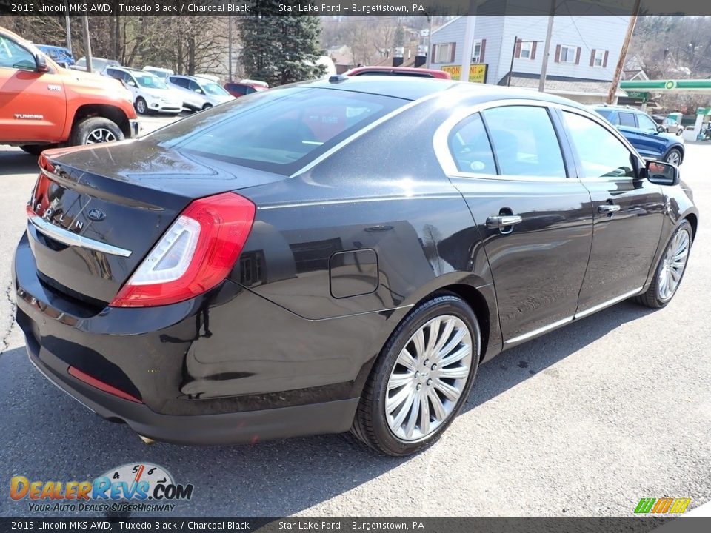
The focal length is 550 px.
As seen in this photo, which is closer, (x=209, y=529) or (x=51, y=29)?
(x=209, y=529)

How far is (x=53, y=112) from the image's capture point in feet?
24.8

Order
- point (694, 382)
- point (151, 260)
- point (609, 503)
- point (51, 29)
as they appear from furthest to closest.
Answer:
point (51, 29) → point (694, 382) → point (609, 503) → point (151, 260)

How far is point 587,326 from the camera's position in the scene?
435 centimetres

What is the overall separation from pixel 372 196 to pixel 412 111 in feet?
2.05

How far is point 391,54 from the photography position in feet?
242

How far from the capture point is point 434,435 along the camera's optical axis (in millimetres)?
2691

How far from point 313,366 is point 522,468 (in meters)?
1.20

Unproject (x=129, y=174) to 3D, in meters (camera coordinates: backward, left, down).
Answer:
(-2.14, 0.87, -0.36)

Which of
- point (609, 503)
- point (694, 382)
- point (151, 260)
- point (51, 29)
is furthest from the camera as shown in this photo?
point (51, 29)

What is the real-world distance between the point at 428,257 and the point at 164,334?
1.13 meters

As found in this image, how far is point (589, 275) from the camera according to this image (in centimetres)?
351

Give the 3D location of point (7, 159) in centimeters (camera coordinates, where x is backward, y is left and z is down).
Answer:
(-897, 565, -173)

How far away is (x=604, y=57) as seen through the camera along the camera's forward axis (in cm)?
4547

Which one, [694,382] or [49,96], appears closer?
[694,382]

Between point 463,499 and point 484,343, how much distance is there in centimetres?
85

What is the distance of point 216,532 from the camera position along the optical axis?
2.12 m

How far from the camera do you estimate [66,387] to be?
2119 mm

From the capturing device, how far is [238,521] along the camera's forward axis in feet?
7.11

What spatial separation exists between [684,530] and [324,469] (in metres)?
1.54

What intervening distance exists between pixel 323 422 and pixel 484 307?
106 cm

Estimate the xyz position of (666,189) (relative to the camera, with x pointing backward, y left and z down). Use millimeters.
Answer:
(-4234, -2378, -587)

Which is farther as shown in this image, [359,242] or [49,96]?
[49,96]
